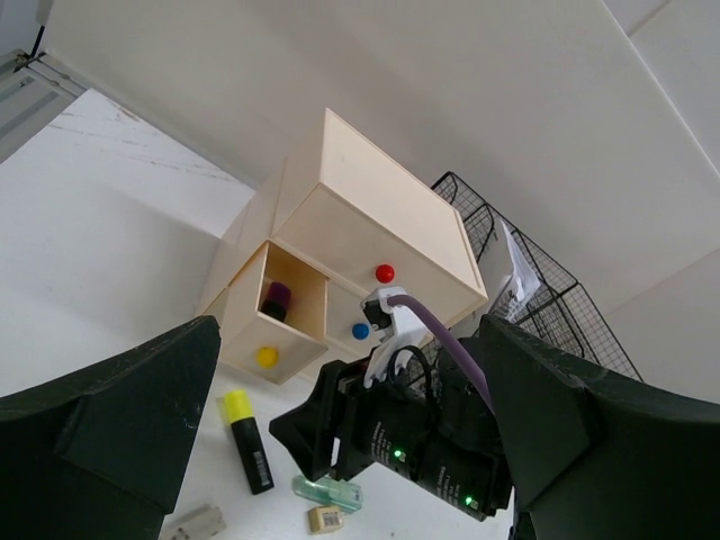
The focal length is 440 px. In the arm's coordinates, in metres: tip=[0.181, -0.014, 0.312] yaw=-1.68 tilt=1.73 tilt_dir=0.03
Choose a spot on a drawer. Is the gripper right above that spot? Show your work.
Drawer: at (249, 331)
Where the gripper would land: below the image
Error right in the image: about 0.035 m
Error up in the image: about 0.149 m
Image right, in the arm's axes = (cos(yaw), sin(yaw)) = (cos(-1.68), sin(-1.68)) = (-0.109, -0.994)
Image up, in the arm's axes = (-sin(yaw), cos(yaw)) = (0.994, -0.109)
Move = error right * image right + error up * image up = 0.035 * (-0.109, -0.994) + 0.149 * (0.994, -0.109) = (0.144, -0.051) m
Goal = tip + move = (0.181, -0.014) + (0.144, -0.051) = (0.325, -0.065) m
Distance to move = sqrt(0.144^2 + (-0.051)^2) = 0.153 m
Lined up (within 0.02 m)? 0.153 >= 0.02, so no
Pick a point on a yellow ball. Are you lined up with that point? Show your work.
Yellow ball: at (268, 357)
Where the gripper would land: below the image
Error right in the image: about 0.063 m
Error up in the image: about 0.147 m
Image right, in the arm's axes = (cos(yaw), sin(yaw)) = (cos(-1.68), sin(-1.68)) = (-0.109, -0.994)
Image up, in the arm's axes = (-sin(yaw), cos(yaw)) = (0.994, -0.109)
Move = error right * image right + error up * image up = 0.063 * (-0.109, -0.994) + 0.147 * (0.994, -0.109) = (0.139, -0.079) m
Goal = tip + move = (0.181, -0.014) + (0.139, -0.079) = (0.320, -0.093) m
Distance to move = sqrt(0.139^2 + (-0.079)^2) = 0.160 m
Lined up (within 0.02 m)? 0.160 >= 0.02, so no
